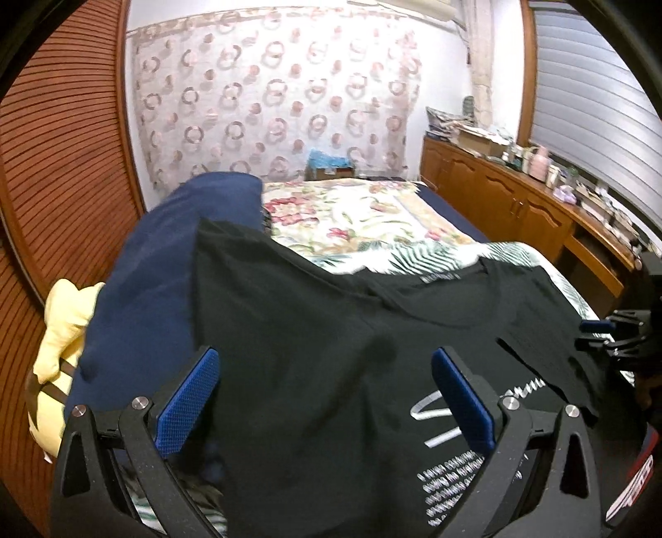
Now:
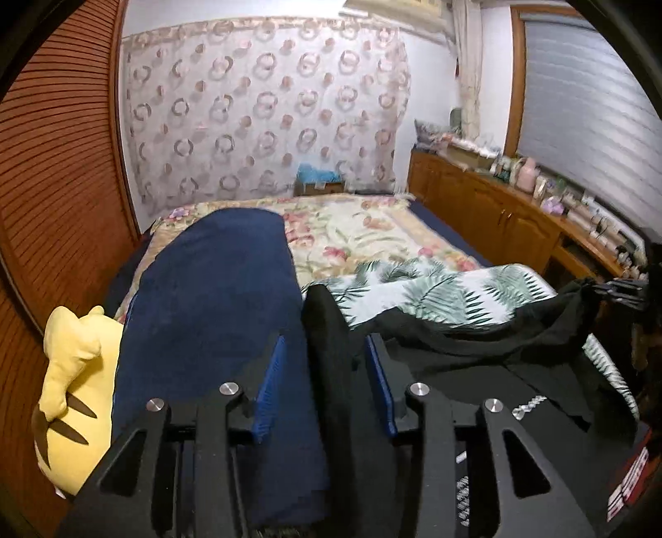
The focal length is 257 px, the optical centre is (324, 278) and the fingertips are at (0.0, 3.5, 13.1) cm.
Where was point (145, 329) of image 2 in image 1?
[116, 287]
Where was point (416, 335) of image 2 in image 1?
[390, 297]
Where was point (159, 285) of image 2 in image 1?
[136, 244]
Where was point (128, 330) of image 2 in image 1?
[102, 290]
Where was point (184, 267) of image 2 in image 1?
[156, 226]
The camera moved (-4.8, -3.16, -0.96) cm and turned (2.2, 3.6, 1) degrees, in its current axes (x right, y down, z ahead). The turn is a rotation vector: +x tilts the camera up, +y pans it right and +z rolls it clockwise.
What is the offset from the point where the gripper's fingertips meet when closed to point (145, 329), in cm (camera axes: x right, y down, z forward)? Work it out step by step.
In image 1: (116, 287)
Lens distortion: too large to triangulate
Estimated depth ≈ 17.4 cm
Right of the camera ≈ -15.1 cm
Down from the camera ≈ 4.3 cm
Offset = (right, down, depth) - fingertips = (-15.1, 4.3, 17.4) - (0.0, 3.5, 13.1) = (-15.1, 0.8, 4.3) cm
Between the fingers? no
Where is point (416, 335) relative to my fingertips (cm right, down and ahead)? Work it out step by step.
In image 1: (390, 297)
Lens distortion: too large to triangulate
Estimated depth ≈ 25.5 cm
Right of the camera ≈ 9.8 cm
Down from the camera ≈ 6.1 cm
Offset = (right, down, depth) - fingertips = (9.8, 6.1, 25.5) - (0.0, 3.5, 13.1) = (9.8, 2.6, 12.4) cm
Between the fingers? no
